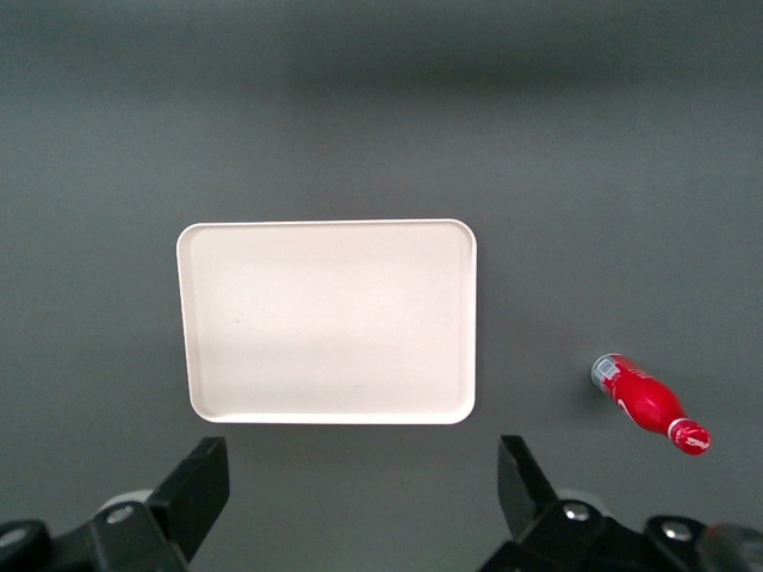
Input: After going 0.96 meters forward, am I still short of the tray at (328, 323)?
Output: No
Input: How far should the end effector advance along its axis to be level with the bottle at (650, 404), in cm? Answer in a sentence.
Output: The fingertips would draw level with the bottle at (650, 404) after a forward move of 29.7 centimeters.
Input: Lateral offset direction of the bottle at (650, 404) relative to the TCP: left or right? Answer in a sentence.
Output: Relative to the gripper, the bottle at (650, 404) is on the right.
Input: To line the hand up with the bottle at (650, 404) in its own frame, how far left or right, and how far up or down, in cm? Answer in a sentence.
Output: To center the bottle at (650, 404) on the tool axis, the gripper moves 27.5 centimeters to the right and 10.5 centimeters down.
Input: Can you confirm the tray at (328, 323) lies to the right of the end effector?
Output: No
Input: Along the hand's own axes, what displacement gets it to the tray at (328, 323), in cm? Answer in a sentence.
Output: The TCP reaches the tray at (328, 323) after a tool-frame translation of 6.8 centimeters to the left, 5.0 centimeters down and 43.5 centimeters forward.
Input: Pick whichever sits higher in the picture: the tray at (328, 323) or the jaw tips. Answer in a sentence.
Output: The tray at (328, 323) is higher in the picture.
